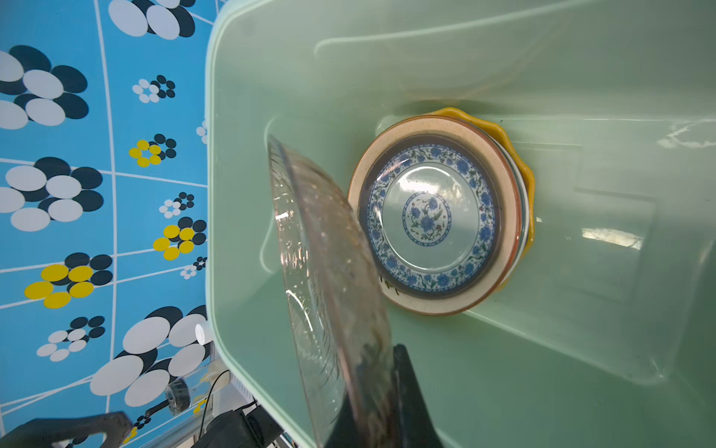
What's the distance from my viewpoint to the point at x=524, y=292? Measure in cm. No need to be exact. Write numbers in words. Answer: Twenty-five centimetres.
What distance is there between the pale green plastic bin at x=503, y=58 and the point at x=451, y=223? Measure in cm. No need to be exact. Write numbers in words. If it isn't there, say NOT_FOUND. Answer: Thirteen centimetres.
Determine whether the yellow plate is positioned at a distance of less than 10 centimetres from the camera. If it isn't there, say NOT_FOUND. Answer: Nope.
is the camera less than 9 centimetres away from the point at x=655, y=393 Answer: Nope.
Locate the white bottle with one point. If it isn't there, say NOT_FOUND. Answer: NOT_FOUND
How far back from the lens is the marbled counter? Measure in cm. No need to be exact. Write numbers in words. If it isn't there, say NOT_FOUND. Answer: NOT_FOUND
